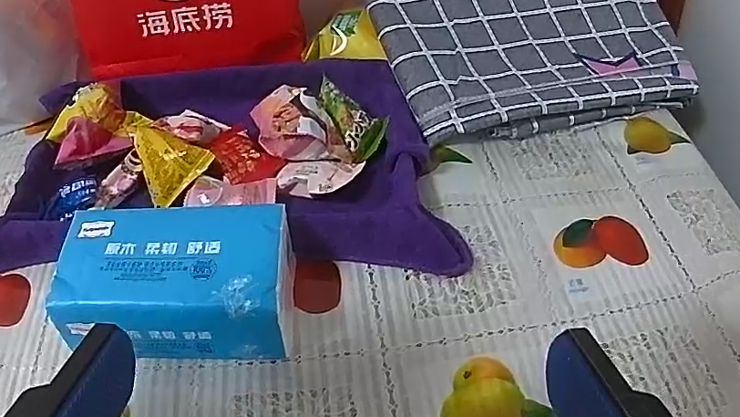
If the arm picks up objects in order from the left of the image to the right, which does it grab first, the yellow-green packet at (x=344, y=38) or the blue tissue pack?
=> The blue tissue pack
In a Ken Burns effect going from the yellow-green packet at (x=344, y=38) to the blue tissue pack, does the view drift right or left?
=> Left
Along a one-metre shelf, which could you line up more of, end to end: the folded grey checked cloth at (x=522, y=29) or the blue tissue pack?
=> The blue tissue pack
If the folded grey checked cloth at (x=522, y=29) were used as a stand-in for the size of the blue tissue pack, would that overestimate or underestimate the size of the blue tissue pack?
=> Overestimate
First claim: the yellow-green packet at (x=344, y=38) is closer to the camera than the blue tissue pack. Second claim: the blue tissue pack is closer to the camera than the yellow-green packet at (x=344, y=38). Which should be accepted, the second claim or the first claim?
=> The second claim
